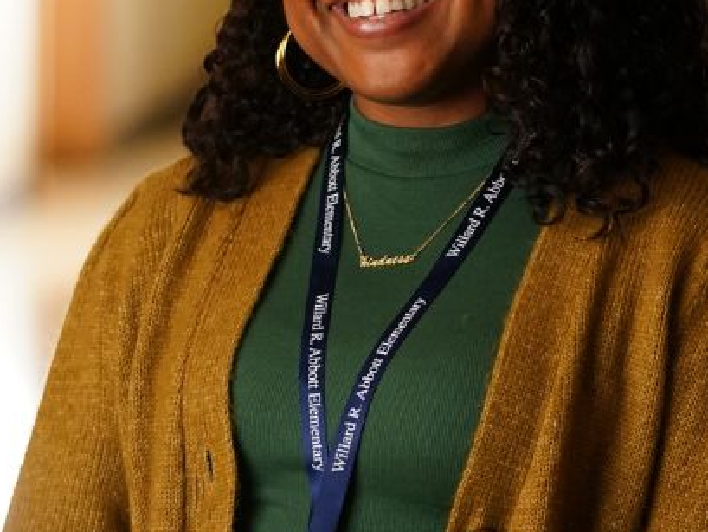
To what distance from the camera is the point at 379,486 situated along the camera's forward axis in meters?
1.65

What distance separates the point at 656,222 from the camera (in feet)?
5.39

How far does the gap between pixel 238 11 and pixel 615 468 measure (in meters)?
0.44

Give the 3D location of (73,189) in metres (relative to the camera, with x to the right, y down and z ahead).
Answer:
(-1.18, -0.32, 10.87)

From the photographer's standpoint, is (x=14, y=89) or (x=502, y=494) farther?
(x=14, y=89)

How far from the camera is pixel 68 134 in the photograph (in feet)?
37.0

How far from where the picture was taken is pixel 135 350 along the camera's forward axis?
1.73 metres

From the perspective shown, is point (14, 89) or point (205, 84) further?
point (14, 89)

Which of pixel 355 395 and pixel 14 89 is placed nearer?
pixel 355 395

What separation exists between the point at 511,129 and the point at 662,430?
0.22 metres

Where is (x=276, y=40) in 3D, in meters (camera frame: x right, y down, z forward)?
(-0.06, -0.16, 1.83)

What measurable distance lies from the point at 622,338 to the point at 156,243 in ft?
1.11

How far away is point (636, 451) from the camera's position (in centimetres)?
162

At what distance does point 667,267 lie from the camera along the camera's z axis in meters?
1.62

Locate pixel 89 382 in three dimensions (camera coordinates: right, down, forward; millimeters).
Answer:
(-180, 79, 1744)

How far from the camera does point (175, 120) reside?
1274cm

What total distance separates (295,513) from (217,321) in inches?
5.5

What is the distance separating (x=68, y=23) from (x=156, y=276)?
31.6 ft

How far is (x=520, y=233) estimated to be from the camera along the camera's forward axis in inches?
65.9

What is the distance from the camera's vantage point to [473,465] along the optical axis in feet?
5.27

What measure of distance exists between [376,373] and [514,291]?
0.10 meters
